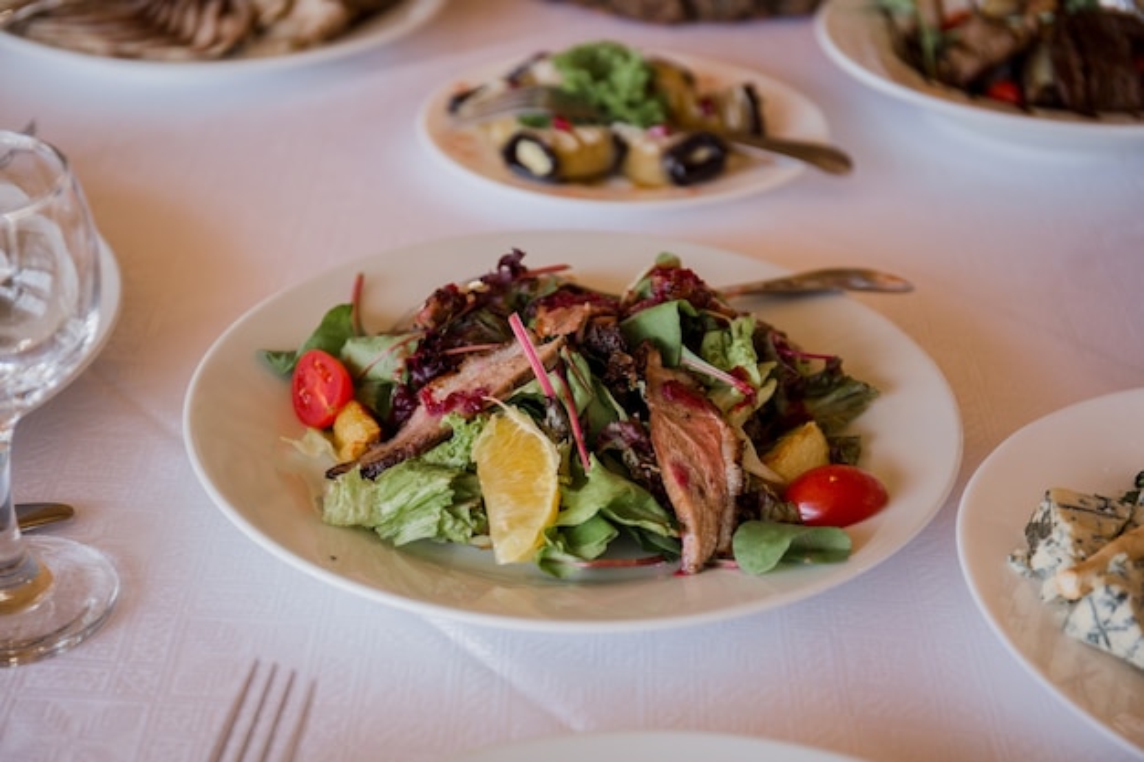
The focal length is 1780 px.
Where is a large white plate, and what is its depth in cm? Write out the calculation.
Position in the image: (519, 589)
Edges: (185, 441), (958, 452)
Size in pixels = √((958 - 185)² + (452 - 441)²) = 773 px
True size ≈ 27.8 cm
Depth = focal length × true size / size in pixels = 1780 × 27.8 / 773 = 64.0 cm
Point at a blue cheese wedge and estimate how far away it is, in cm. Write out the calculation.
Position in the image: (1068, 532)
Edges: (1018, 569), (1115, 499)
Size in pixels = √((1115 - 1018)² + (569 - 499)²) = 120 px
True size ≈ 4.0 cm
Depth = focal length × true size / size in pixels = 1780 × 4.0 / 120 = 59.3 cm
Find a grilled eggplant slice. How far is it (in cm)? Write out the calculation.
Position in the image: (563, 154)
Edges: (501, 154), (624, 152)
Size in pixels = √((624 - 501)² + (154 - 152)²) = 123 px
True size ≈ 5.9 cm
Depth = focal length × true size / size in pixels = 1780 × 5.9 / 123 = 85.4 cm
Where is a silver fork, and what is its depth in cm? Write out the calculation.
Position in the image: (589, 112)
Edges: (465, 101), (852, 159)
Size in pixels = √((852 - 465)² + (159 - 101)²) = 391 px
True size ≈ 19.7 cm
Depth = focal length × true size / size in pixels = 1780 × 19.7 / 391 = 89.7 cm
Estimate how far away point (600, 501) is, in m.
0.61
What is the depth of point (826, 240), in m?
0.85
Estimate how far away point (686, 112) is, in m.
0.92
